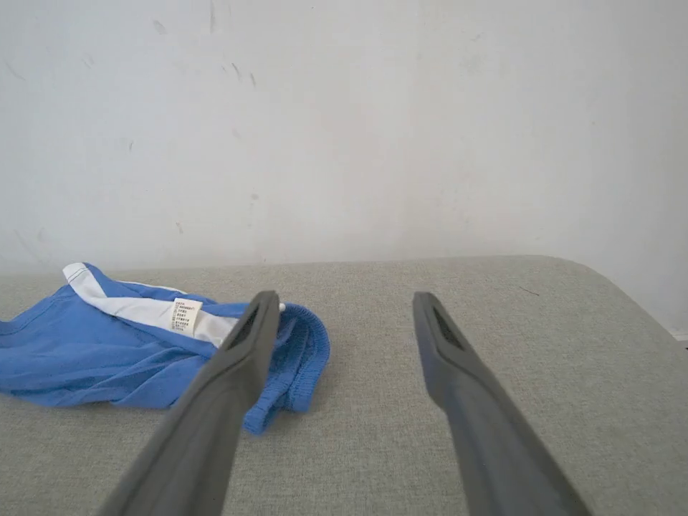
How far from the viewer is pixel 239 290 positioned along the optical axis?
379 mm

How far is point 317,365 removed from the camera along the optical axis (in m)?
0.251

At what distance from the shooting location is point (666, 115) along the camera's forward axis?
1.464ft

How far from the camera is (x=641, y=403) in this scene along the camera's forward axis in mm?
247

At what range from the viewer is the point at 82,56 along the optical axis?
408mm

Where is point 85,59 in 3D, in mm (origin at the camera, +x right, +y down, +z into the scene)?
(-309, -238, 410)

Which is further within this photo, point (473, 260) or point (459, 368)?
point (473, 260)

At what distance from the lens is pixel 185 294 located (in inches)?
13.70

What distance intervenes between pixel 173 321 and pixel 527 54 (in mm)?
477

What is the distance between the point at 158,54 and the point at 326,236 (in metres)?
0.313

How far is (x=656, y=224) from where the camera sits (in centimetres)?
52.8

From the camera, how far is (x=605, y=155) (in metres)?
0.476

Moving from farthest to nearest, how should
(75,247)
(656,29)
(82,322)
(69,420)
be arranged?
1. (75,247)
2. (656,29)
3. (82,322)
4. (69,420)

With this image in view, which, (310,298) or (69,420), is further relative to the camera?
(310,298)

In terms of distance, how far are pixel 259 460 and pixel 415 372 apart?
125mm

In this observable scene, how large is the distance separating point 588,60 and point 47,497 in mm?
644

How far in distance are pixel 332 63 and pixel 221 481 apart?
0.443m

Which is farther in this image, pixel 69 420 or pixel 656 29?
pixel 656 29

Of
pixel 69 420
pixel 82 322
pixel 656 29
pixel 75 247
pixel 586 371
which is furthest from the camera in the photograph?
pixel 75 247

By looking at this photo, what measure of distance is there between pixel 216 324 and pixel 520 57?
1.471 ft

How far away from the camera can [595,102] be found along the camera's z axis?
44.0cm

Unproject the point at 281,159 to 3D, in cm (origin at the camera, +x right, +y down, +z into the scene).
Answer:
(-8.6, -13.4, 47.8)

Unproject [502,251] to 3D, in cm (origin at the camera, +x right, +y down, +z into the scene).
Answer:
(25.0, -1.0, 55.7)
